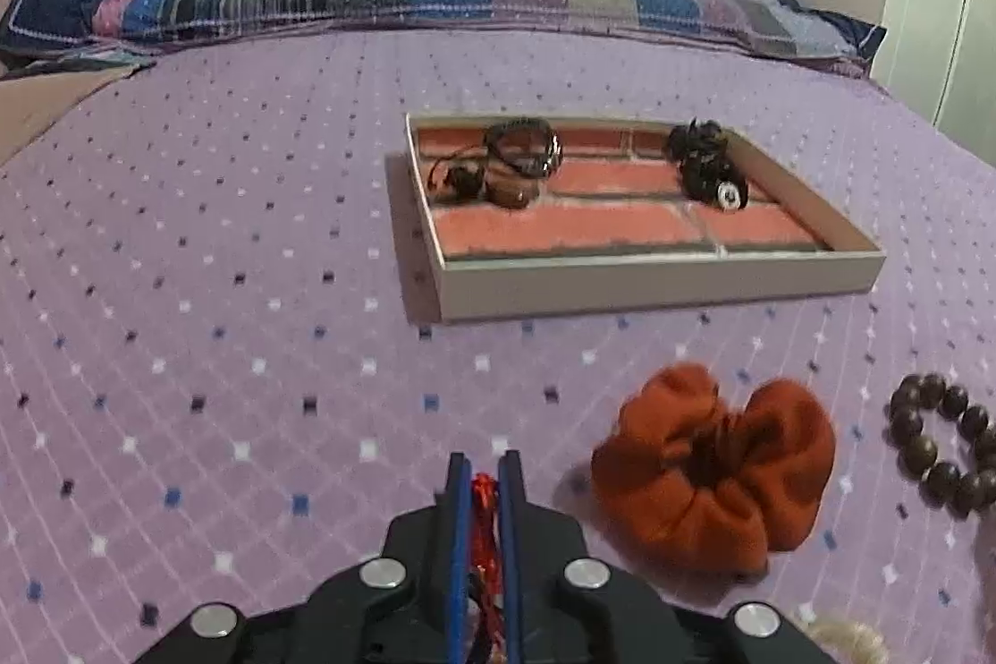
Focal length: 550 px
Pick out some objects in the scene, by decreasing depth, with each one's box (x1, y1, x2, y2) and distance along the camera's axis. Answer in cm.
1. black hair tie: [483, 117, 563, 180]; 45.8 cm
2. black hair clip: [664, 119, 749, 211]; 44.7 cm
3. shallow white box: [407, 115, 885, 321]; 27.7 cm
4. orange scrunchie: [592, 363, 835, 574]; 19.1 cm

